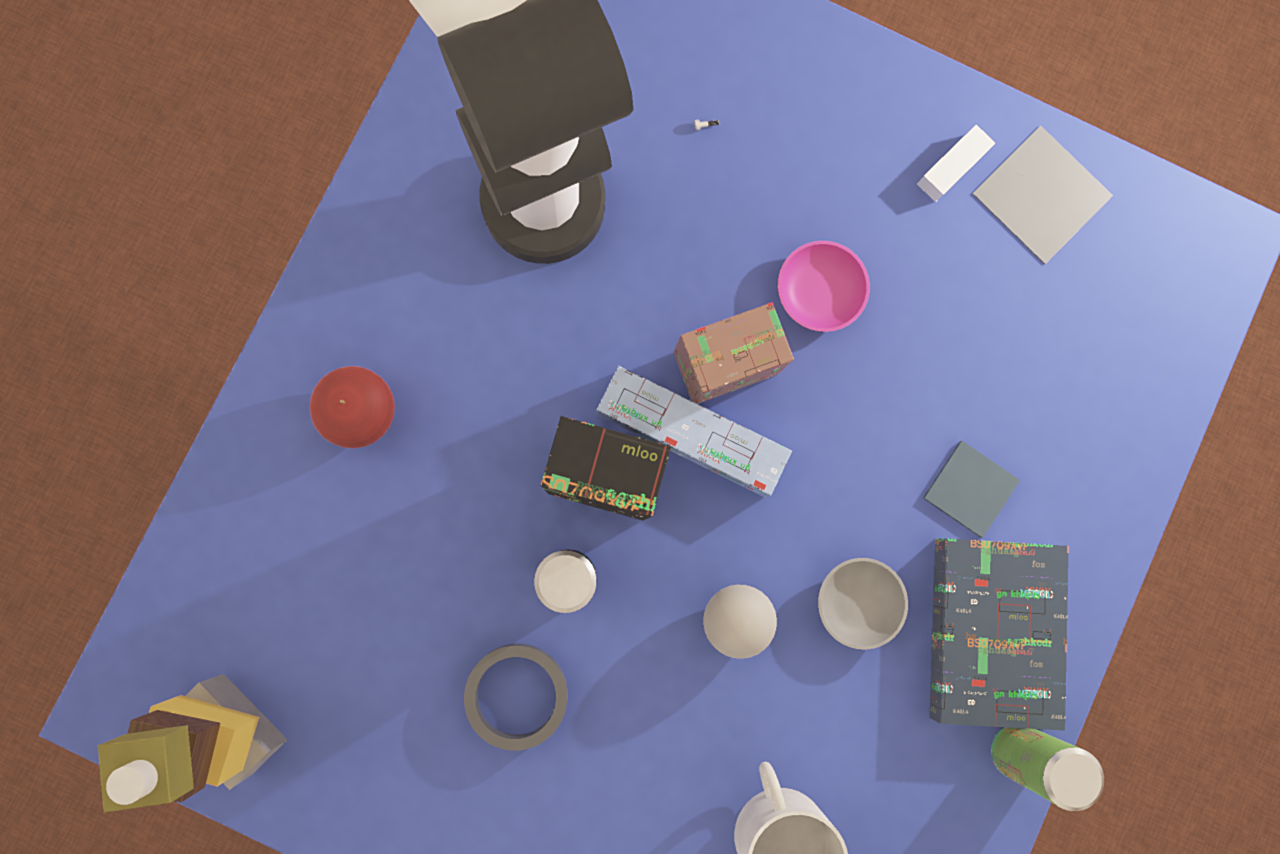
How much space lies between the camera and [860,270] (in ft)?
3.609

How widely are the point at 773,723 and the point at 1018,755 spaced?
8.87 inches

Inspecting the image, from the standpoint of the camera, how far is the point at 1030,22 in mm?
2126

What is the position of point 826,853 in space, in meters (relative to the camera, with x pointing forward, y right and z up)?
(1.040, 0.176, -0.402)

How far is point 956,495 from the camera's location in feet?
3.583

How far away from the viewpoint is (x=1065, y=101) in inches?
83.16

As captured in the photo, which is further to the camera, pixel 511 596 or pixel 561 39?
pixel 511 596

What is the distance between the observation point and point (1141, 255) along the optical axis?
1133 mm

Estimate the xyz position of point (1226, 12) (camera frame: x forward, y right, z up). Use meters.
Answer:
(2.145, 1.142, 0.807)

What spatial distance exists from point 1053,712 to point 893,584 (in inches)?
7.46

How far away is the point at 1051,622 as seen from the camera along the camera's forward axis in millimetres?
1055

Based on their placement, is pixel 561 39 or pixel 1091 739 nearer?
pixel 561 39

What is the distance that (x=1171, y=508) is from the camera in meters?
1.107

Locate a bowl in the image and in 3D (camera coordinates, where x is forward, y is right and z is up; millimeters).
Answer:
[823, 286], at (1111, 185, 142)

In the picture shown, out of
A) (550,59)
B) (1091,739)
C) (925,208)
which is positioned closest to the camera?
(550,59)

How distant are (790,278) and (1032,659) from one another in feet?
1.433

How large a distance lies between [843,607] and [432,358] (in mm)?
473

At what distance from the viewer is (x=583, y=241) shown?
1.078 meters
